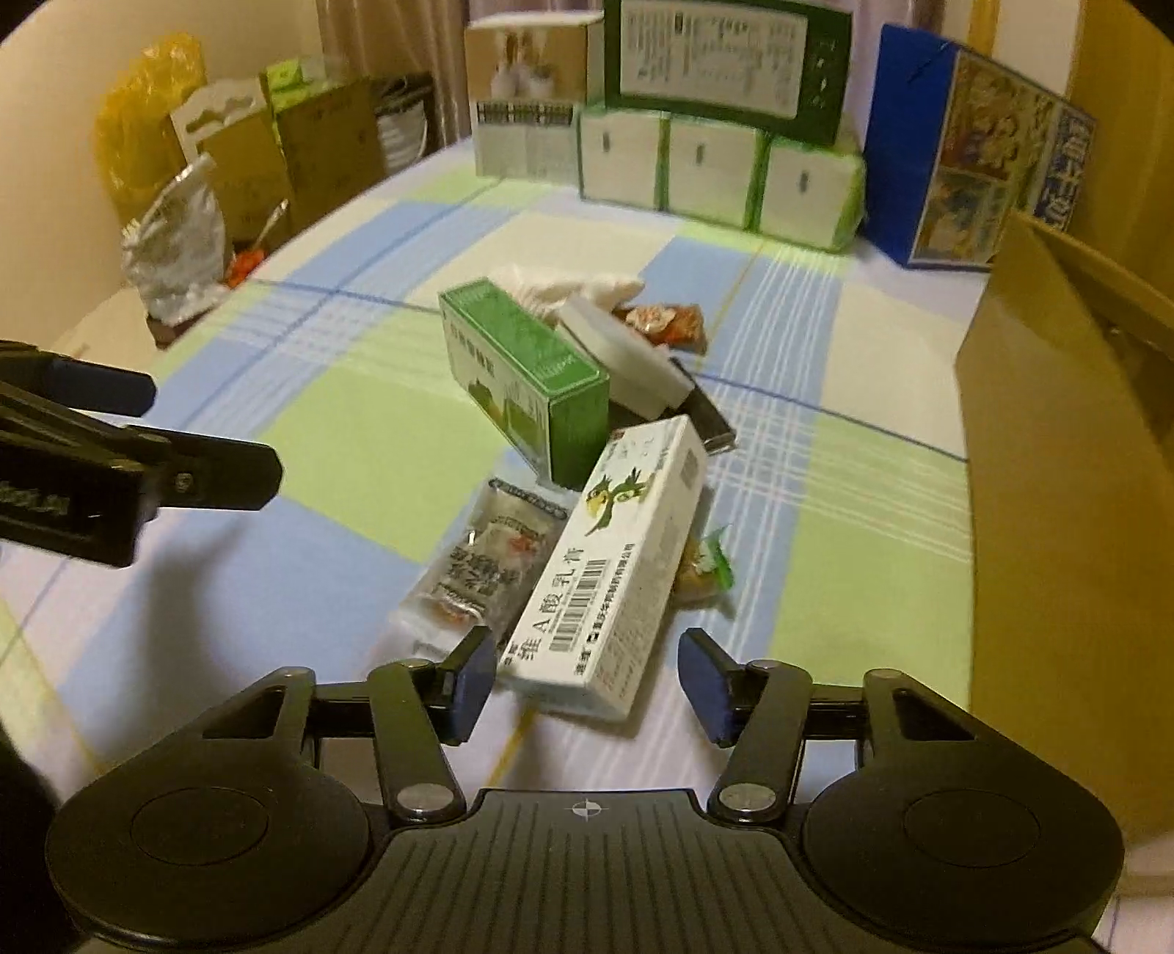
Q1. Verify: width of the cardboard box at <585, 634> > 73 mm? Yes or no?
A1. no

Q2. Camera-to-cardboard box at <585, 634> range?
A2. 168 mm

